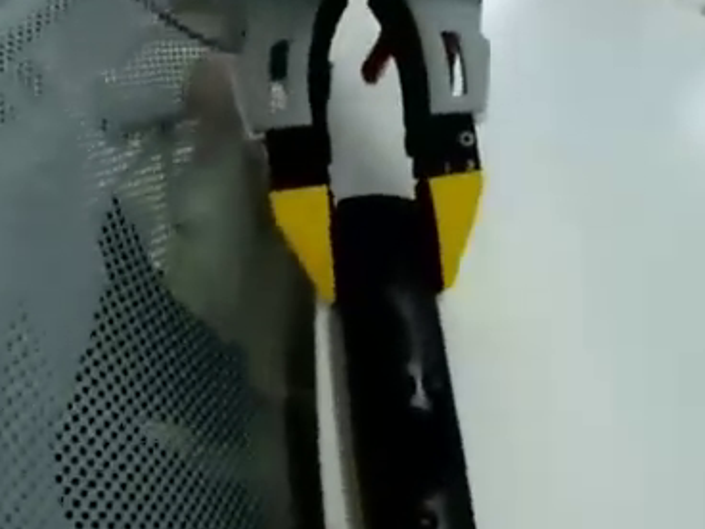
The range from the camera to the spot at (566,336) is 15.5 centimetres.
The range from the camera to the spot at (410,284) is 15.3 centimetres.
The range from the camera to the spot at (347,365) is 14.7 centimetres.
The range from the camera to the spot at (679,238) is 18.2 centimetres.
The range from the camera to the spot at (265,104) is 13.6 centimetres.
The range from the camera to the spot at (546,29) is 30.8 centimetres.
